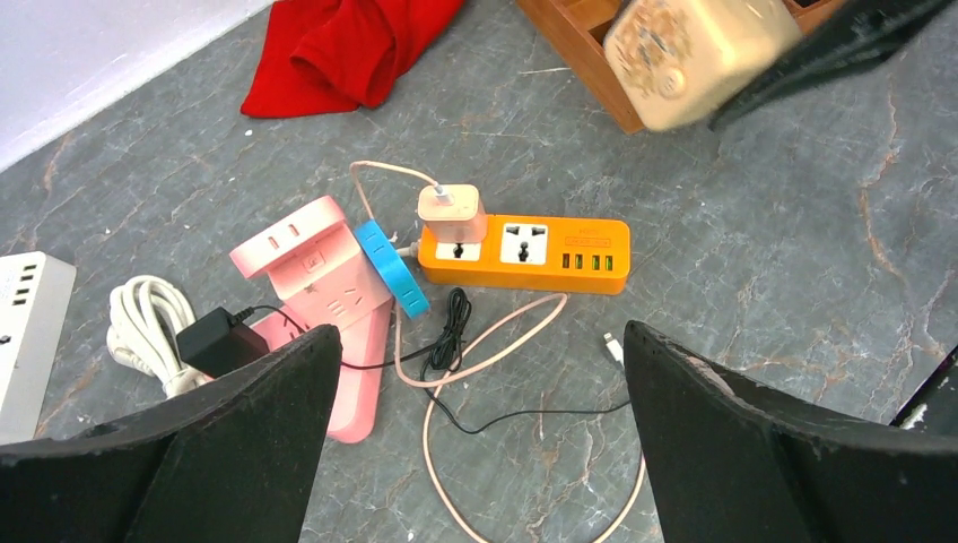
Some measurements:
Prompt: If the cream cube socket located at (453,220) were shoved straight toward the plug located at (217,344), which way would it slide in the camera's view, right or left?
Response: left

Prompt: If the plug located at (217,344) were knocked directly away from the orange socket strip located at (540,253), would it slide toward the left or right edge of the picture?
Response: left

